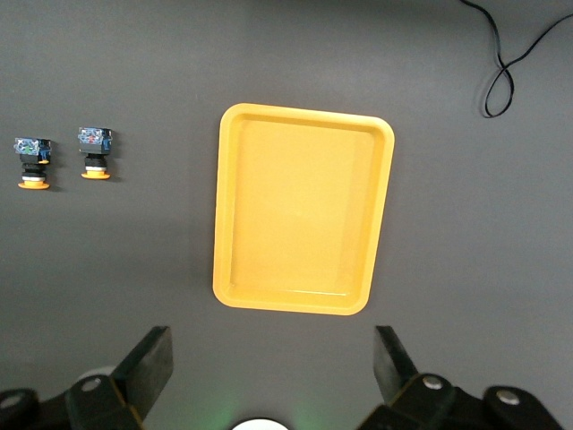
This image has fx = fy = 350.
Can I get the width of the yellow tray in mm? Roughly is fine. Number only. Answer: 266
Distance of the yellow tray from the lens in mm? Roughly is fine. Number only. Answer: 566
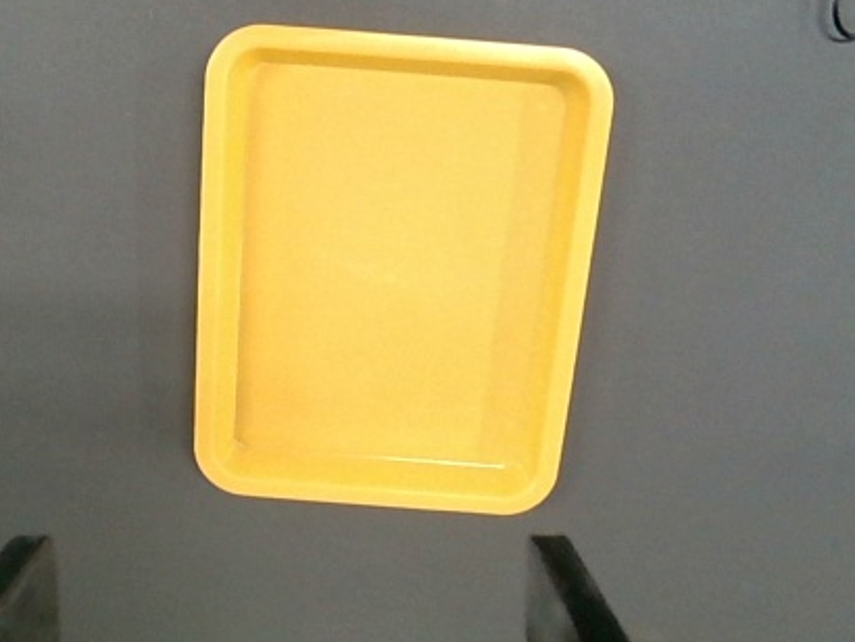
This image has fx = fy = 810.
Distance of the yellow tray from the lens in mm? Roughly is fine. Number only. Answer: 565
